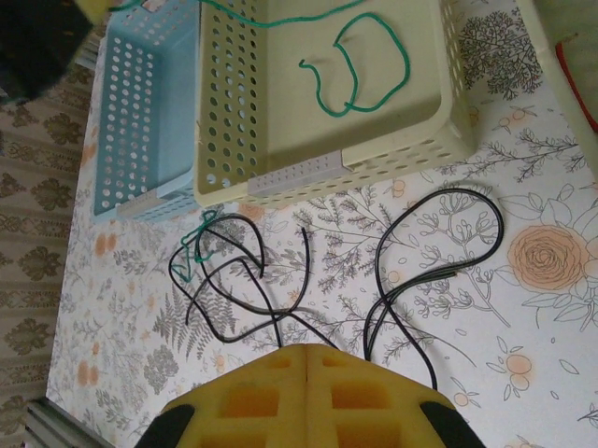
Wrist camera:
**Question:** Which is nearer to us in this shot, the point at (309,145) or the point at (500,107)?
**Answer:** the point at (500,107)

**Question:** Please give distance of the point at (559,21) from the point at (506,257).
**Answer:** 0.151 meters

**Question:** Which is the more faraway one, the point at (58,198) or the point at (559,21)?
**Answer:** the point at (58,198)

